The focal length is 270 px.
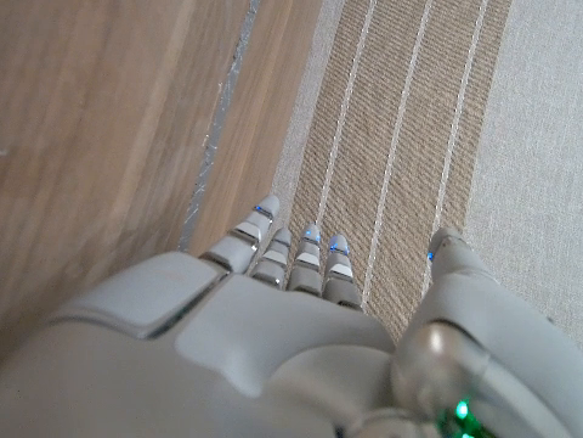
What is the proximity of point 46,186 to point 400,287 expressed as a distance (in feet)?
1.530

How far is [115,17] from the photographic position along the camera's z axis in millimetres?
131

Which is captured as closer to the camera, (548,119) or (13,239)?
(13,239)

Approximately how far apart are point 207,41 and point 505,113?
55.6 centimetres

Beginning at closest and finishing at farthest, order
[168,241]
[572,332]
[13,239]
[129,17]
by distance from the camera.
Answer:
[13,239], [129,17], [168,241], [572,332]

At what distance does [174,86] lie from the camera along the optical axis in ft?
0.587

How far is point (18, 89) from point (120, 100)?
0.139ft

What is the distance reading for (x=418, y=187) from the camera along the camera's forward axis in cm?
47.7

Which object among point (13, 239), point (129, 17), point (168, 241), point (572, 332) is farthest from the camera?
point (572, 332)

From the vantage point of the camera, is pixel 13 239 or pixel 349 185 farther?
pixel 349 185

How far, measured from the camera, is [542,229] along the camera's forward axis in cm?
44.5

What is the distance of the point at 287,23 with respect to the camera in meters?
0.360

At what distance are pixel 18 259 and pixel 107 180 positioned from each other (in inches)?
1.78

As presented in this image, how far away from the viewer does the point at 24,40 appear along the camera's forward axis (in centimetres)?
10.3

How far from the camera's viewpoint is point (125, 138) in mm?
153

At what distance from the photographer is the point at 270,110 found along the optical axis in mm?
385

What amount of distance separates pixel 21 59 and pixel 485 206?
1.894 feet

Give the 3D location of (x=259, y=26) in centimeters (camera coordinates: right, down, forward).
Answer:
(-2.8, -17.4, 27.9)

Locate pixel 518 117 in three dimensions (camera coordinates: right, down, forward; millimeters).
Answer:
(447, -186, 472)

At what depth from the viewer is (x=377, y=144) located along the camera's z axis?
494 mm

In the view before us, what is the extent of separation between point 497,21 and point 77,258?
734 mm

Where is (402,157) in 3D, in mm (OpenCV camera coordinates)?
(213, -108, 487)

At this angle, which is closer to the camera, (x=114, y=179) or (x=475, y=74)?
(x=114, y=179)
